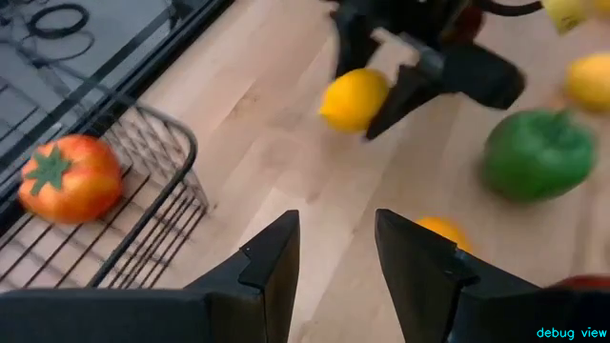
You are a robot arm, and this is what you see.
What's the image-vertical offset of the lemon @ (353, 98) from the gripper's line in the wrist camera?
Seen from the wrist camera, the lemon @ (353, 98) sits off the gripper axis vertically, at 3.0 centimeters up.
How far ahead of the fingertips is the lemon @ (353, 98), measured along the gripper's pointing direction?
The forward distance from the fingertips along the gripper's pointing direction to the lemon @ (353, 98) is 14.4 centimeters.
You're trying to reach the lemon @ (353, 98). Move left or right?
For alignment with the lemon @ (353, 98), the direction of travel is right.
